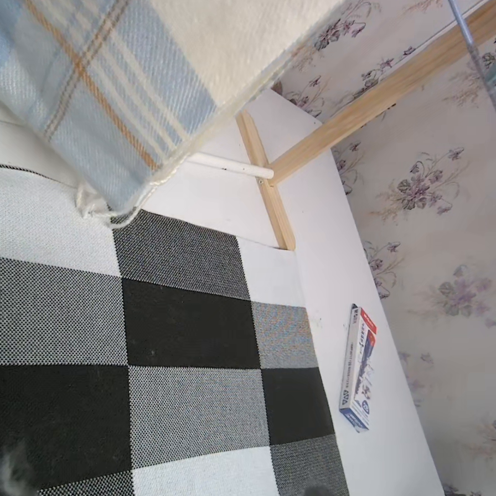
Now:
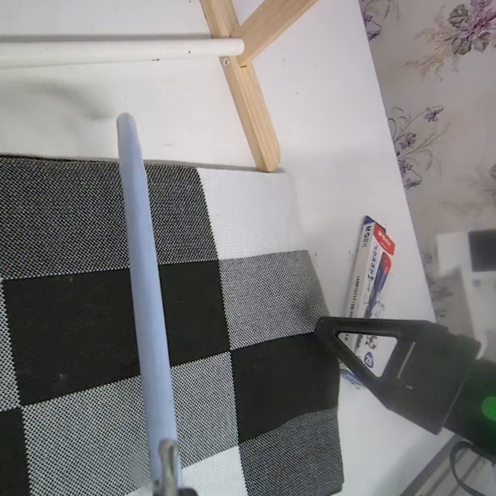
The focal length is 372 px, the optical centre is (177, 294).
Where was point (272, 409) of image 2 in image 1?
[292, 425]
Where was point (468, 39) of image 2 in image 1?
[412, 200]
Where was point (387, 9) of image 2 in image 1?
[355, 178]
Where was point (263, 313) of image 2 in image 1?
[279, 347]
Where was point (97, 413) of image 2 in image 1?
[174, 389]
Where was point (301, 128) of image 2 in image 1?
[301, 235]
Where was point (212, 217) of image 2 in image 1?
[247, 275]
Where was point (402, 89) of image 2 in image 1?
[367, 227]
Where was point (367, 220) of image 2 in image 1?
[354, 306]
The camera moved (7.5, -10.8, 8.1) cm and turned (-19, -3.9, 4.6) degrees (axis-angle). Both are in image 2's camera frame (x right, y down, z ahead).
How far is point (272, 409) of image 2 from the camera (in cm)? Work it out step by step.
In image 1: (292, 425)
Lens distortion: small, but non-square pixels can throw off triangulation
Depth by eye ≈ 33.6 cm
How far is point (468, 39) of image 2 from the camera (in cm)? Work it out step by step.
In image 1: (412, 200)
Lens distortion: small, but non-square pixels can throw off triangulation
Depth by eye ≈ 51.8 cm
